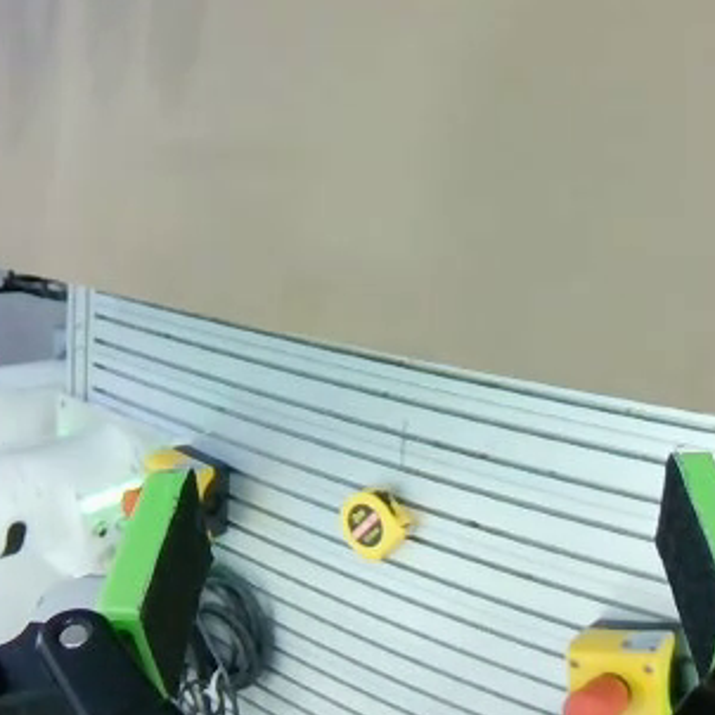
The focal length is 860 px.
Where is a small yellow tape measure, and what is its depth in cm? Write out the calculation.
Location: (375, 524)
Edges: (349, 498), (396, 545)
Span in pixels = √((396 − 349)² + (545 − 498)²) = 66 px
True span ≈ 5.8 cm
Distance from the camera = focal length × true span ÷ span in pixels = 860 × 5.8 ÷ 66 = 75.6 cm
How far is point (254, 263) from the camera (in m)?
0.620
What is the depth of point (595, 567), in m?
0.614
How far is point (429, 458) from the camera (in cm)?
70.2
